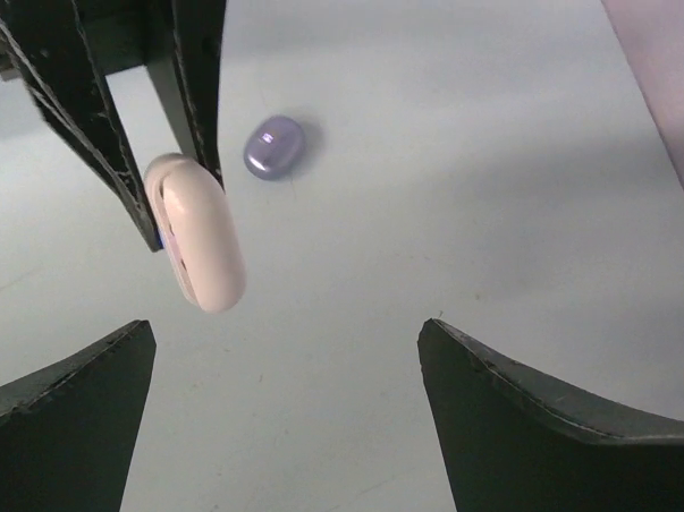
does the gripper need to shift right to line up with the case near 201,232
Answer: No
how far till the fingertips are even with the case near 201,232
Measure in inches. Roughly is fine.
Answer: 2 in
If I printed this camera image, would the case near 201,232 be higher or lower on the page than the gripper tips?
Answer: Higher
